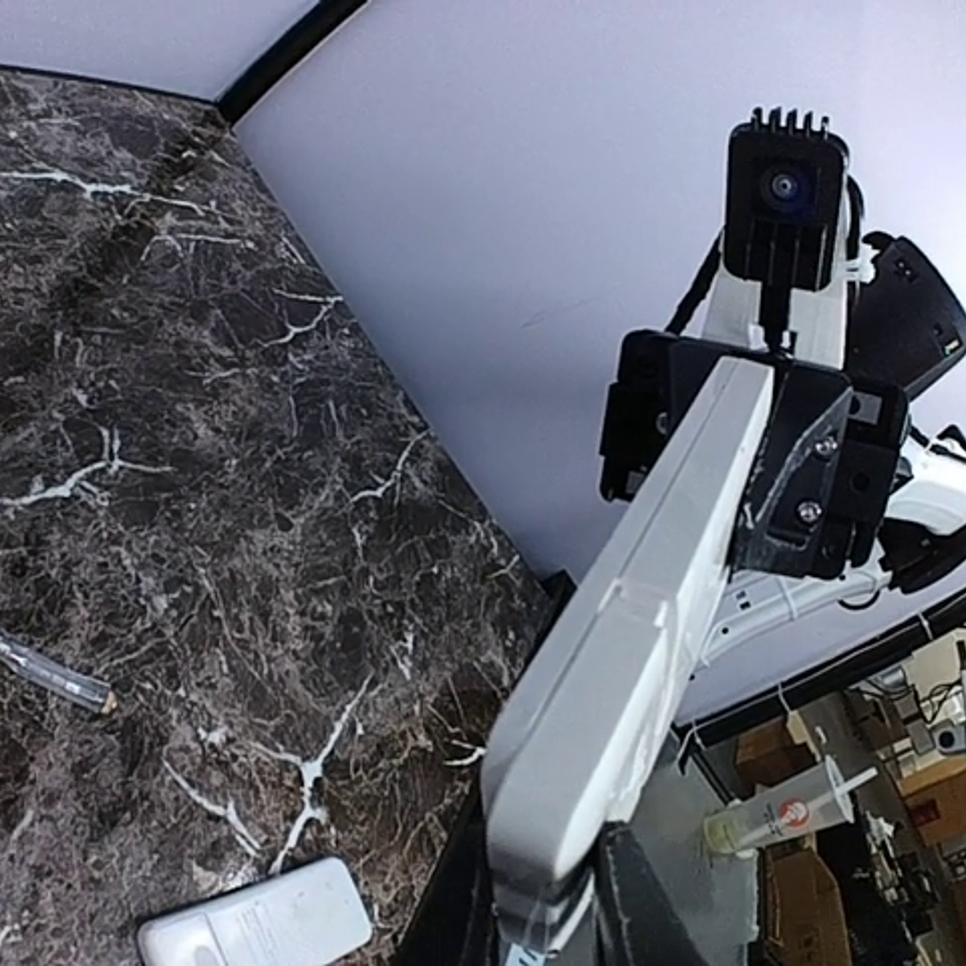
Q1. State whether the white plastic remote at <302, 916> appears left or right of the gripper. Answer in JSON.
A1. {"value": "left"}

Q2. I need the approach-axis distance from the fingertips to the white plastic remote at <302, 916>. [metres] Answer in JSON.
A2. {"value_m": 0.114}

